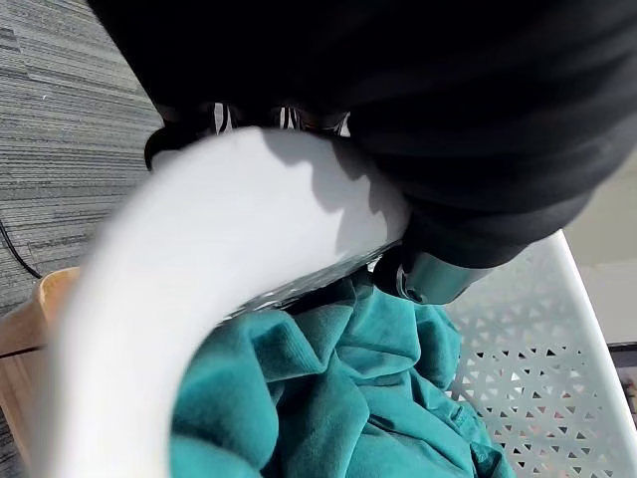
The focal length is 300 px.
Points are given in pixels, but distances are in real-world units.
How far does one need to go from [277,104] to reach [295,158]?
18mm

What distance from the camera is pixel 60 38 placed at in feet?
2.059

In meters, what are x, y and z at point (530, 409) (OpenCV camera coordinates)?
(0.144, 0.114, 0.212)

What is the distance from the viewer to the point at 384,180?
0.233 ft

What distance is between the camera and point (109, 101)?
676 millimetres

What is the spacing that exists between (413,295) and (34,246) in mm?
692

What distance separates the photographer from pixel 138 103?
73.4 centimetres

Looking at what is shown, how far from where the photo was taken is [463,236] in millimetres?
68

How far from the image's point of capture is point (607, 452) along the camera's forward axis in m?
0.185

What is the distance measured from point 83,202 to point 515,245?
29.19 inches

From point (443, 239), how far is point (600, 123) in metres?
0.034

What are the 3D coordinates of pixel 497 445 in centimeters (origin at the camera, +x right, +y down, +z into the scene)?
(12.4, 14.3, 21.9)

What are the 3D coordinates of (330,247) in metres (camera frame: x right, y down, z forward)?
(0.001, 0.000, 0.068)

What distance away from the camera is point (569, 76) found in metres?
0.042

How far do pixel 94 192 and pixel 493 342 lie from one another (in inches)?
28.70

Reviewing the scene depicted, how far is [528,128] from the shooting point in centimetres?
4.7

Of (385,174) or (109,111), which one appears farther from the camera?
(109,111)

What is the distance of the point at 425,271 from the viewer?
82 millimetres

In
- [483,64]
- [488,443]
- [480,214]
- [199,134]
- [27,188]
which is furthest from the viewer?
[27,188]

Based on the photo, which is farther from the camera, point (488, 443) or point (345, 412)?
point (488, 443)

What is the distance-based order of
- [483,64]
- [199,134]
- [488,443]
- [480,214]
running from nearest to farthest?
[483,64] < [480,214] < [199,134] < [488,443]
